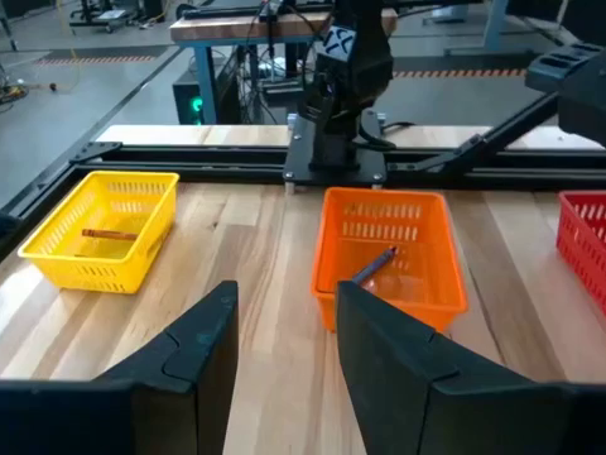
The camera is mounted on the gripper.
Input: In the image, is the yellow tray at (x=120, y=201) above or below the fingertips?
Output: above
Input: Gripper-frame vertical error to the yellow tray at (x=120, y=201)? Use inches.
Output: down by 3.2
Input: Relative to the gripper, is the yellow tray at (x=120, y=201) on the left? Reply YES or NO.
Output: YES
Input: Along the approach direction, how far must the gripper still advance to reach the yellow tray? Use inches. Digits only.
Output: 15.1
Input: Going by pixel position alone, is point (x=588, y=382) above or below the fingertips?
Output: below
